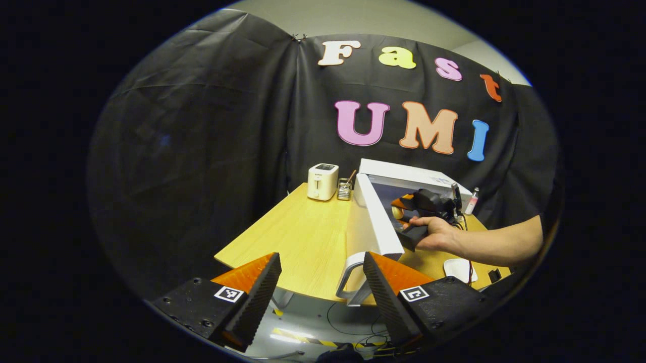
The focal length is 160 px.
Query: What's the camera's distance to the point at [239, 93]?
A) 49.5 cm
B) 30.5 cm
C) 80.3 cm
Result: A) 49.5 cm
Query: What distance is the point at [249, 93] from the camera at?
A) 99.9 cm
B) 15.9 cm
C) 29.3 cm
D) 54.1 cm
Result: D) 54.1 cm
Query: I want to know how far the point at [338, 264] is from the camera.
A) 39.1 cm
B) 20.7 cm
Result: A) 39.1 cm
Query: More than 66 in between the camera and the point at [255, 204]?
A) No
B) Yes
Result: A) No
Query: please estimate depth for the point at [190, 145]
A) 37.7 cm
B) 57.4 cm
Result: A) 37.7 cm
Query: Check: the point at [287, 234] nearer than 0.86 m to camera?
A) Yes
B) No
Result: A) Yes
